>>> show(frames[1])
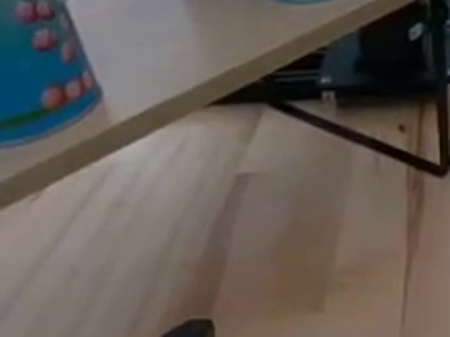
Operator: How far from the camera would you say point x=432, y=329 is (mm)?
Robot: roughly 347 millimetres
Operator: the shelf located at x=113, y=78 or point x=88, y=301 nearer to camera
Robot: the shelf located at x=113, y=78
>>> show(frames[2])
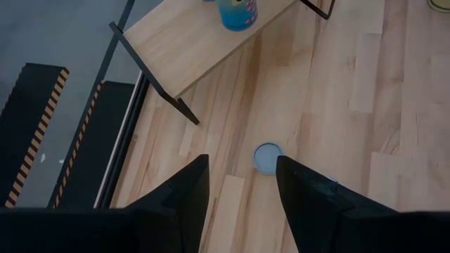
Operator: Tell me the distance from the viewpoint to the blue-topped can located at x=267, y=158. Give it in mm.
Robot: roughly 450 millimetres
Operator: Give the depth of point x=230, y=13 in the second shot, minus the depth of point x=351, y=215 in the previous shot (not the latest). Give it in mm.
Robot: -84 millimetres
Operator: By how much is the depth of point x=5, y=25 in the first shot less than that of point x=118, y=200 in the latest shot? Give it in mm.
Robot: 224 millimetres
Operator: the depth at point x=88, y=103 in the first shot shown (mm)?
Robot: roughly 326 millimetres
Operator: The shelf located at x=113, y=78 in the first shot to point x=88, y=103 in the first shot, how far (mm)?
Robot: roughly 32 millimetres
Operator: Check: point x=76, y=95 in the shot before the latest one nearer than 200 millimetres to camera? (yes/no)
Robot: no
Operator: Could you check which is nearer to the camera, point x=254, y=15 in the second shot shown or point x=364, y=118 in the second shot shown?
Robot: point x=254, y=15 in the second shot shown
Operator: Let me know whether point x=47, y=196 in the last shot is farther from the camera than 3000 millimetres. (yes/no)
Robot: no
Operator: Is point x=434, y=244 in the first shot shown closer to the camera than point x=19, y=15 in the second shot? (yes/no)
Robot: yes
